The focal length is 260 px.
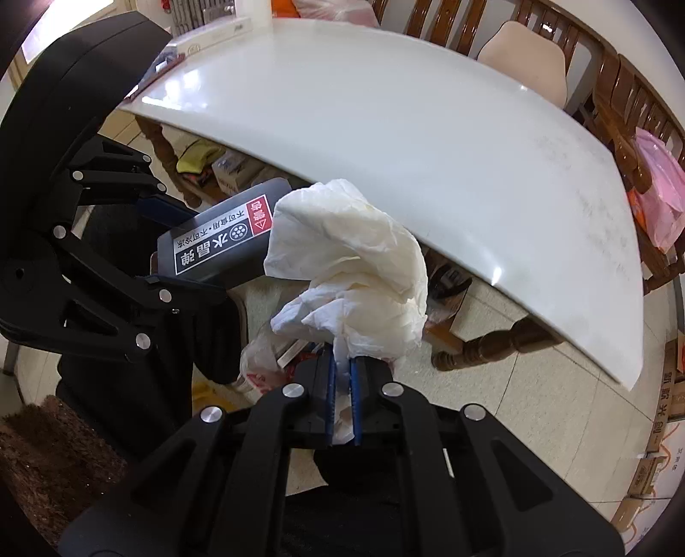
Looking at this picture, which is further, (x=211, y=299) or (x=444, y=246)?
(x=444, y=246)

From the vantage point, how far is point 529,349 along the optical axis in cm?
30.0

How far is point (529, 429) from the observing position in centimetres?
54.9

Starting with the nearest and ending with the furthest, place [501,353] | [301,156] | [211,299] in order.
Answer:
[211,299]
[301,156]
[501,353]

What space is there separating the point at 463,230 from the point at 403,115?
13.8 cm

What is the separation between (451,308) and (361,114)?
0.351m

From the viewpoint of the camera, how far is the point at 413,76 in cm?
26.7

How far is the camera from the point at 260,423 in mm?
61

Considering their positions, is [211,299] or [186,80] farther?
[186,80]

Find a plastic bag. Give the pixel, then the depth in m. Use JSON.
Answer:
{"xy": [261, 364], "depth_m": 0.445}

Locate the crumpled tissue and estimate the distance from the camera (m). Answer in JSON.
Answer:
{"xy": [350, 266], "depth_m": 0.101}

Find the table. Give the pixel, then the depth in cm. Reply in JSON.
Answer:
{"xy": [385, 128], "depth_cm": 21.0}

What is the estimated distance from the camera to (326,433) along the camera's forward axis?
64 millimetres

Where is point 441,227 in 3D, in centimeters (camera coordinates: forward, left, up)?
(17.3, -6.9, 3.3)

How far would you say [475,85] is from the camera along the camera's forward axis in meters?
0.279

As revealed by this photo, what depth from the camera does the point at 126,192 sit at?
103mm

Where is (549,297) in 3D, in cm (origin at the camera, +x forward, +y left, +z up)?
(15.4, -15.6, -1.7)

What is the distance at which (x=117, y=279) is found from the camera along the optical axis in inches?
3.11

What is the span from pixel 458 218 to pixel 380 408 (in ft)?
0.488

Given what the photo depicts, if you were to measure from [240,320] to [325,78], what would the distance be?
573 millimetres
